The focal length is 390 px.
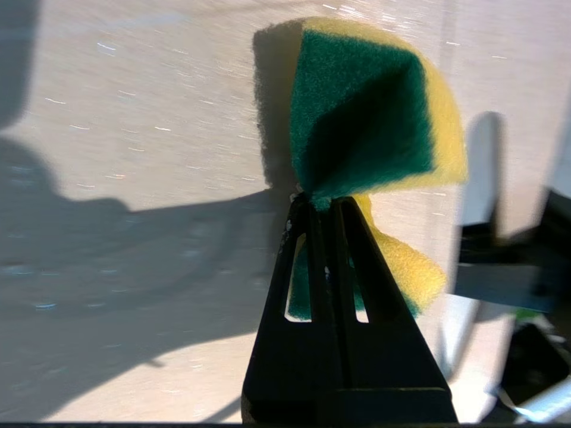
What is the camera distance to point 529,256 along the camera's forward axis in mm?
180

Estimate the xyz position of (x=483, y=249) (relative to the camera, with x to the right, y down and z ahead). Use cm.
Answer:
(9.7, 1.8, 18.9)

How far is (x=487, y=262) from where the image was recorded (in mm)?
181

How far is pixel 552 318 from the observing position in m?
0.192

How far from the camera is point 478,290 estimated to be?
18.6 cm

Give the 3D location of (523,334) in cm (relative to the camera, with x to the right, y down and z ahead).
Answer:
(14.8, 7.5, 23.6)

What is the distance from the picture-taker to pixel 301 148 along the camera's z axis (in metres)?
0.136

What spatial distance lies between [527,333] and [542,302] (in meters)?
0.060

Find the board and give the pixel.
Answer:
(116, 149)

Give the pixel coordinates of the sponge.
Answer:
(370, 124)

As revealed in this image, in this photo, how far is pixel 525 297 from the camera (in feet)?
0.609

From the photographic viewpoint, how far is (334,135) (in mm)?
134

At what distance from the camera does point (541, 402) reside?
0.217 m
